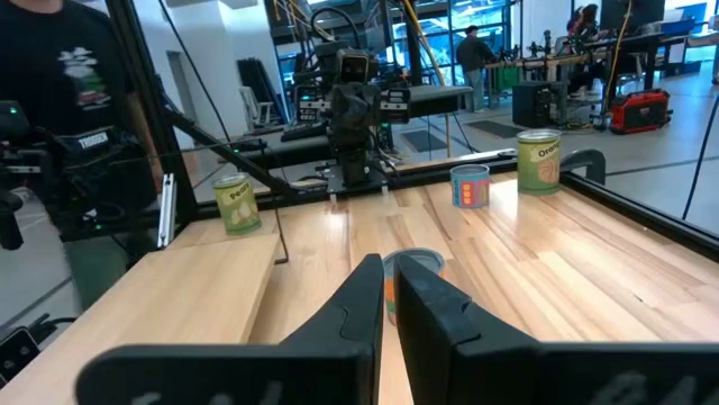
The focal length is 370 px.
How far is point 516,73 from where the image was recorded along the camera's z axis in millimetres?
5260

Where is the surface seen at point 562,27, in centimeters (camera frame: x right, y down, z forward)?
(267.8, -230.4, 468.8)

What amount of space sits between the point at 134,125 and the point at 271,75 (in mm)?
5343

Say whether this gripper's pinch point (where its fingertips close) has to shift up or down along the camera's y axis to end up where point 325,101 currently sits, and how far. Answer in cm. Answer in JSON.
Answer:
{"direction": "up", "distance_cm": 19.9}

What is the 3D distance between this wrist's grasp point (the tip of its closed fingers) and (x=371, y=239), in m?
0.451

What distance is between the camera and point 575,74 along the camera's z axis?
16.434ft

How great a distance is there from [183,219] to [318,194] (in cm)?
28.8

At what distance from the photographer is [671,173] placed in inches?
116.13

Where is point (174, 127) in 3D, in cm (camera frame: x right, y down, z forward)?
(-37.4, -15.8, 74.3)

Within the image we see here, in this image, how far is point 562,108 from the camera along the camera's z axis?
16.248 feet

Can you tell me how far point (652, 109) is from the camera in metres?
4.055

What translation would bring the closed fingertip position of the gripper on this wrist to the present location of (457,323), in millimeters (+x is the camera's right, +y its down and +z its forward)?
(7, 2, -45)

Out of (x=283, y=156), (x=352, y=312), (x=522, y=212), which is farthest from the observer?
(x=283, y=156)

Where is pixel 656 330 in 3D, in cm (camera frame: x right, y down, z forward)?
(26.0, 10.8, 31.1)

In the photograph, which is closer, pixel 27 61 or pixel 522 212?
pixel 522 212

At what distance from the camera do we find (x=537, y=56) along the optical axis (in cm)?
481.0

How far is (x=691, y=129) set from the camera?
3913 mm

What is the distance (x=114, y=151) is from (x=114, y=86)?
14.5 cm

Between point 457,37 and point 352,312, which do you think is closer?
point 352,312

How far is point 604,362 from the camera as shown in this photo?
0.035 meters

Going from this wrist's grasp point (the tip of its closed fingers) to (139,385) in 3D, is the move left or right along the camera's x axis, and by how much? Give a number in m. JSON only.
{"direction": "left", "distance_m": 0.032}

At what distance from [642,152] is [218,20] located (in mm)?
5556

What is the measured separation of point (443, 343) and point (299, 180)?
88.8 cm

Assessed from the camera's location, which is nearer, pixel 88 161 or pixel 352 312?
pixel 352 312

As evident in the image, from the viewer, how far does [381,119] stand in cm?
60.2

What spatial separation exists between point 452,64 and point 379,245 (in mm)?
4998

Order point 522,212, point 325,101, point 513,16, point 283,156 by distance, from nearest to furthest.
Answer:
point 522,212 < point 325,101 < point 283,156 < point 513,16
